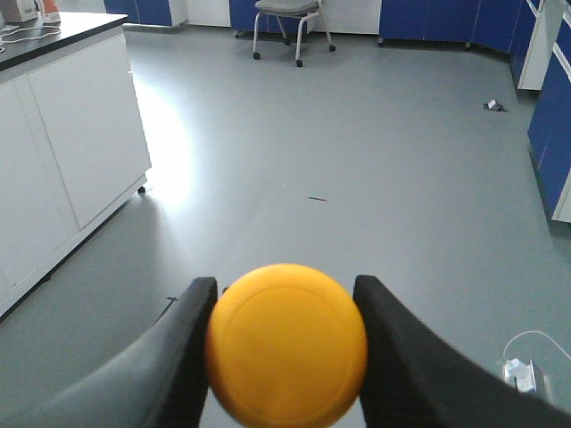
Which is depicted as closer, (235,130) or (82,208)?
(82,208)

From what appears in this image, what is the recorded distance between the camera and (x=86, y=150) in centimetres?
167.4

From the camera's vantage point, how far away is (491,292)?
1.48 meters

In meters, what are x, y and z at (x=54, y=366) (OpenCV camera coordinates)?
(-0.665, 0.485, 1.288)

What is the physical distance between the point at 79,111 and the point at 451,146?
1802 millimetres

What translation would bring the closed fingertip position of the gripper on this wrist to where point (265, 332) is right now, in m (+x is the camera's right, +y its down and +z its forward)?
(-0.004, -0.004, -0.032)

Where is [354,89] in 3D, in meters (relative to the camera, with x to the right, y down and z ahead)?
(0.500, -0.791, 3.164)

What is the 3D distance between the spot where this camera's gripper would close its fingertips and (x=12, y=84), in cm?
150.1

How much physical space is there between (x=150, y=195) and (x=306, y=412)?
2.10 metres

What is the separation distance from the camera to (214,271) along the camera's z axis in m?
1.61

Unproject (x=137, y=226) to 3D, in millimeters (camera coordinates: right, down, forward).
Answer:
(-621, 111, 1871)

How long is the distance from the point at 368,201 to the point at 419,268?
45.6 cm

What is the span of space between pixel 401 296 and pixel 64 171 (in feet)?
4.11

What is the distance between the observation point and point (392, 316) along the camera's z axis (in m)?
0.09

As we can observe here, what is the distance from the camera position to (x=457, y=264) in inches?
62.92

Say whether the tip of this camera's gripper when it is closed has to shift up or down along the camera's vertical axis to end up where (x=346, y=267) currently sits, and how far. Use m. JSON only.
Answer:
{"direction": "down", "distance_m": 0.218}

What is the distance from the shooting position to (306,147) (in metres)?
2.40

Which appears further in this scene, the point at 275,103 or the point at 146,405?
the point at 275,103

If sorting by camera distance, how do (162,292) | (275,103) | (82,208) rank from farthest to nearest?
(275,103) → (82,208) → (162,292)

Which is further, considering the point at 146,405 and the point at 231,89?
the point at 231,89

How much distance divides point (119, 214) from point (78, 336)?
0.68 metres

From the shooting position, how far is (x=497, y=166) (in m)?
2.19

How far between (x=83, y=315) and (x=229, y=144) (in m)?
1.28

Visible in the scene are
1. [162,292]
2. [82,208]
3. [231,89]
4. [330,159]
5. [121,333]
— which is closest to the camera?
[121,333]

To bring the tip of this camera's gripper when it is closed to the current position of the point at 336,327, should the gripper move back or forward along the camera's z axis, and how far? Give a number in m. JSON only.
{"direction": "back", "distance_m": 0.030}

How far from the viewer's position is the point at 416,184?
2066 millimetres

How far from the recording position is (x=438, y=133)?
98.84 inches
